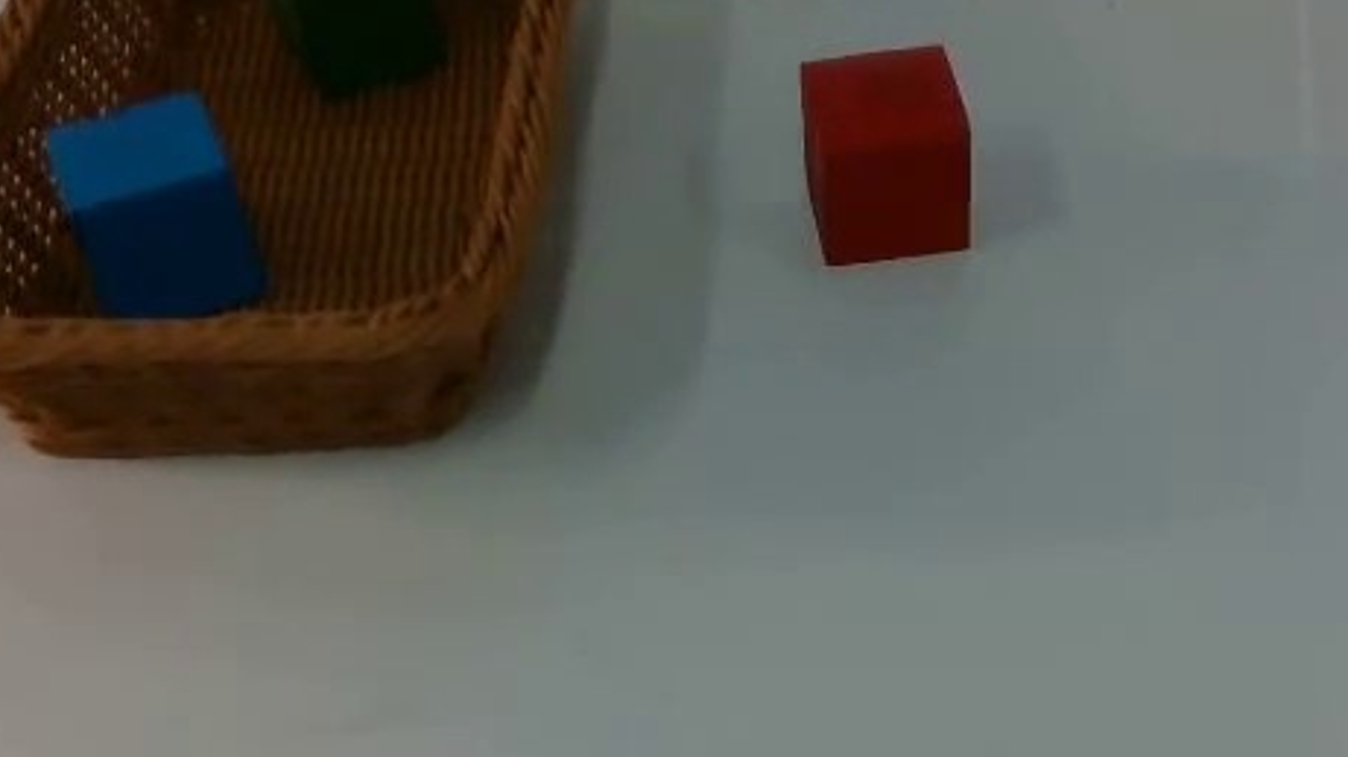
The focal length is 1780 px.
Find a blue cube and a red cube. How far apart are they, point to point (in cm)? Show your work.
Blue cube: at (144, 179), depth ≈ 55.2 cm
Red cube: at (887, 115), depth ≈ 57.9 cm
Gap across the image ≈ 23.1 cm
Depth gap = 57.9 - 55.2 = 2.7 cm
Total distance = sqrt(gap across the image^2 + depth gap^2) = sqrt(23.1^2 + 2.7^2) = 23.3 cm
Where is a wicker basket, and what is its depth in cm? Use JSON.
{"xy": [393, 203], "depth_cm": 62.4}
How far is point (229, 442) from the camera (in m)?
0.56
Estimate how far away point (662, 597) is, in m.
0.52
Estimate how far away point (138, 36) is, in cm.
67.3
